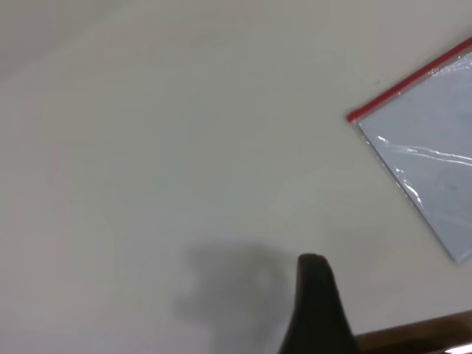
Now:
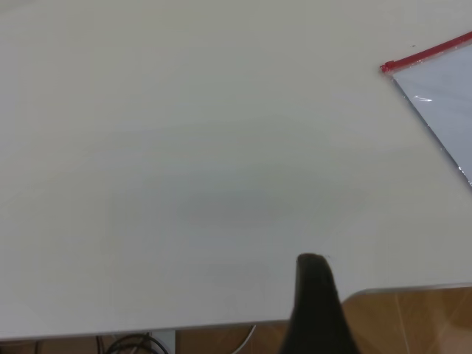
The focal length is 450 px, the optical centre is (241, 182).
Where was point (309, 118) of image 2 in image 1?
[282, 183]
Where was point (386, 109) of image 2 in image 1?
[351, 163]
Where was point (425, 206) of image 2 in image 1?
[390, 256]
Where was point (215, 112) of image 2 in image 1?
[197, 192]
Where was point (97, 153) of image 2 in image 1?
[101, 252]
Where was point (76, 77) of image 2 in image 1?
[62, 176]
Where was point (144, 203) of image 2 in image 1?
[153, 294]
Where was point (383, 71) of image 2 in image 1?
[349, 120]
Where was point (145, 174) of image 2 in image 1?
[147, 265]
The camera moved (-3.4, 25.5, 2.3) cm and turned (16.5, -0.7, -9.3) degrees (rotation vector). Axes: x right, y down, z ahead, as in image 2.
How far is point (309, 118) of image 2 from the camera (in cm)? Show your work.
Match in image 1: (282, 183)
Lens distortion: small
With the camera's turn undone = (282, 183) rotated by (-16.5, 0.7, 9.3) degrees = (278, 323)
Disparity in y = 323 - 118 = 205 px
Pixels from centre = 323 - 182 = 141 px
Depth = (focal length * move down - pixels from centre * move ahead) / disparity = (450 * 25.5 - 141 * 2.3) / 205 = (11475 - 324.3) / 205 = 11150.7 / 205 = 54.4 cm
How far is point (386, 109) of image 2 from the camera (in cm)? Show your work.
Match in image 1: (351, 163)
Lens distortion: small
With the camera's turn undone = (351, 163) rotated by (-16.5, 0.7, 9.3) degrees = (352, 314)
Disparity in y = 314 - 109 = 205 px
Pixels from centre = 314 - 182 = 132 px
Depth = (focal length * move down - pixels from centre * move ahead) / disparity = (450 * 25.5 - 132 * 2.3) / 205 = (11475 - 303.6) / 205 = 11171.4 / 205 = 54.5 cm
